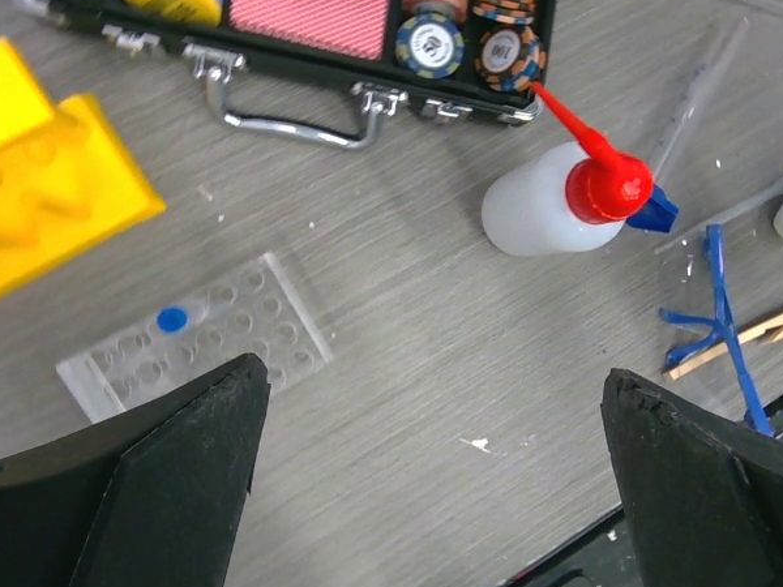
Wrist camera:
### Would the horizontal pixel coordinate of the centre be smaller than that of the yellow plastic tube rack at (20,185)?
no

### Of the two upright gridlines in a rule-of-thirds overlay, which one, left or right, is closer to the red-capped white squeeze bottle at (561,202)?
right

